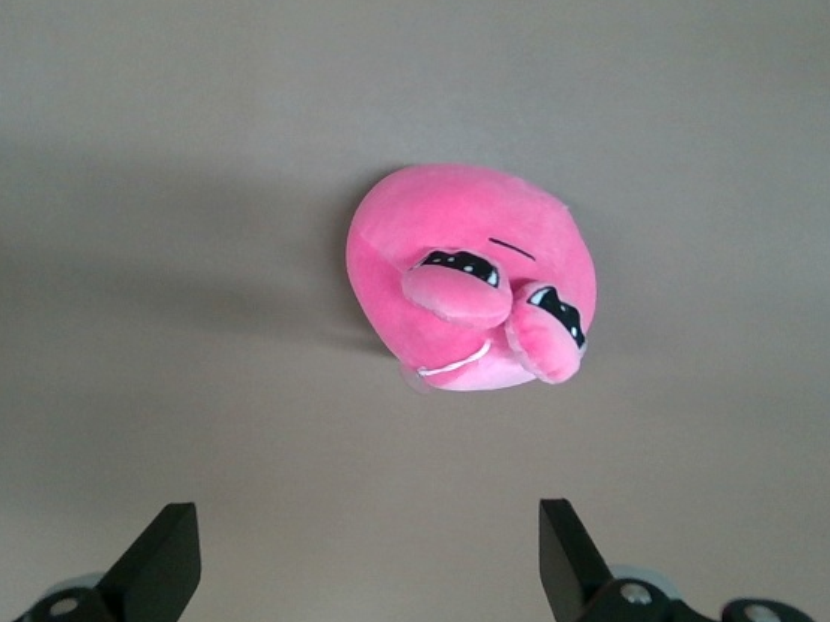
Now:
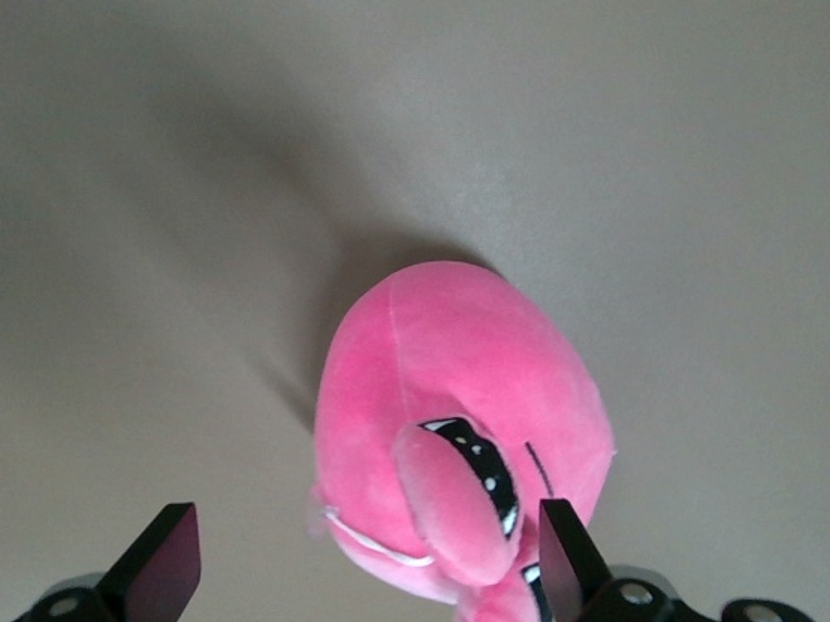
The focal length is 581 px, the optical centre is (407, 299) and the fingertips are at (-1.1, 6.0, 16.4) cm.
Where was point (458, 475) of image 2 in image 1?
[440, 274]
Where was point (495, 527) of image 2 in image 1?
[482, 284]
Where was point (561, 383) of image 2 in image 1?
[486, 191]
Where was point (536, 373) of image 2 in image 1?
[464, 197]
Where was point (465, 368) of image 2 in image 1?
[421, 227]
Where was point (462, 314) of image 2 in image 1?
[399, 201]
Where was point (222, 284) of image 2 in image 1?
[272, 311]
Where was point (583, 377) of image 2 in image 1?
[504, 178]
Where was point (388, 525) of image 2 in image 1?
[451, 346]
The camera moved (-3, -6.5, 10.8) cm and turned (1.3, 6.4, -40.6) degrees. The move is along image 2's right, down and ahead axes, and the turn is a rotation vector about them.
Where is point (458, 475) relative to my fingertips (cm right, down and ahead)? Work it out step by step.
In image 1: (440, 274)
Lens distortion: small
With the camera's turn undone = (440, 274) rotated by (-1.3, -6.4, 40.6) degrees = (384, 292)
Disparity in y = 292 - 475 = -183 px
Pixels from centre = 292 - 299 = -7 px
Depth = (focal length * move down - pixels from centre * move ahead) / disparity = (581 * (-6.5) - (-7) * 10.8) / (-183) = (-3776.5 - (-75.6)) / (-183) = -3700.9 / (-183) = 20.2 cm
Right of the camera = (x - centre x) * depth / focal length = (458 - 407) * 20.2 / 581 = 1.8 cm
Down from the camera = (y - centre y) * depth / focal length = (475 - 299) * 20.2 / 581 = 6.1 cm
Offset = (right, down, depth) - fingertips = (1.8, 6.1, 20.2) - (-1.1, 6.0, 16.4) = (2.9, 0.1, 3.8) cm
Would the fingertips close on that exact spot? no
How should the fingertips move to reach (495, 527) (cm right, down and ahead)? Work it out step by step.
In image 1: (482, 284)
Lens distortion: small
With the camera's turn undone = (482, 284) rotated by (-1.3, -6.4, 40.6) degrees = (409, 326)
Disparity in y = 326 - 527 = -201 px
Pixels from centre = 326 - 299 = 27 px
Depth = (focal length * move down - pixels from centre * move ahead) / disparity = (581 * (-6.5) - 27 * 10.8) / (-201) = (-3776.5 - 291.6) / (-201) = -4068.1 / (-201) = 20.2 cm
Right of the camera = (x - centre x) * depth / focal length = (495 - 407) * 20.2 / 581 = 3.1 cm
Down from the camera = (y - centre y) * depth / focal length = (527 - 299) * 20.2 / 581 = 7.9 cm
Offset = (right, down, depth) - fingertips = (3.1, 7.9, 20.2) - (-1.1, 6.0, 16.4) = (4.2, 1.9, 3.8) cm
Would the fingertips close on that exact spot? no
